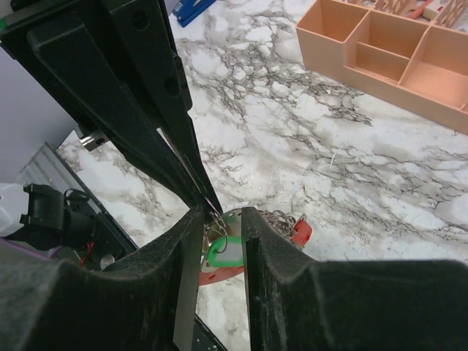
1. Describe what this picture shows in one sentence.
A black robotic gripper is over a small green and reddish object on a white marble-patterned surface, with a pinkish-tan divided organizer at the upper right.
2. Would you say the spot seen at <224, 252> is less than 4 inches from the gripper's fingertips? Yes or no?
yes
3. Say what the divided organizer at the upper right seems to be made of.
Pinkish-tan plastic
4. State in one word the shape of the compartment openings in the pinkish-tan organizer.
Rectangular
